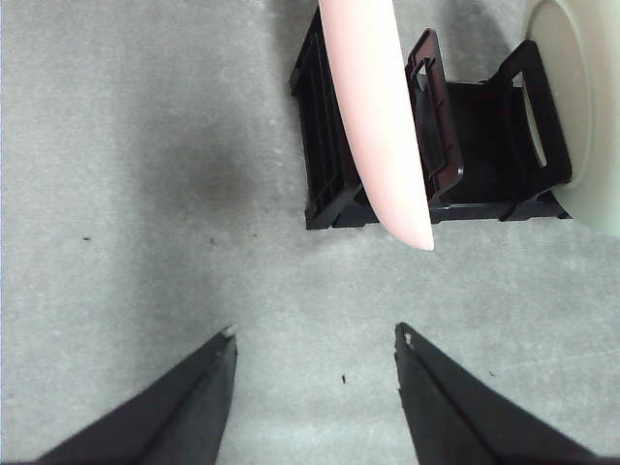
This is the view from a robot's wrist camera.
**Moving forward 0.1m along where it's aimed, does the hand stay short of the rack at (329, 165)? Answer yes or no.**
yes

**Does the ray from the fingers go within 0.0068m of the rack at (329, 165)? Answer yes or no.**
no

